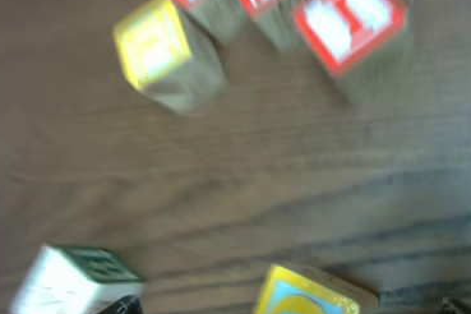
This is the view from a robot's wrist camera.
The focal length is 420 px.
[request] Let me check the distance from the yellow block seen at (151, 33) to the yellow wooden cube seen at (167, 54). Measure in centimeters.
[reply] It's about 1.4cm.
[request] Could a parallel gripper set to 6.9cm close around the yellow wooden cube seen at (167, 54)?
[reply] yes
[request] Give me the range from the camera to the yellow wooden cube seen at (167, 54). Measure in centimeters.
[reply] It's roughly 16.3cm from the lens.
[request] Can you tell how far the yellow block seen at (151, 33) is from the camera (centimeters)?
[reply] The depth is 16.8cm.
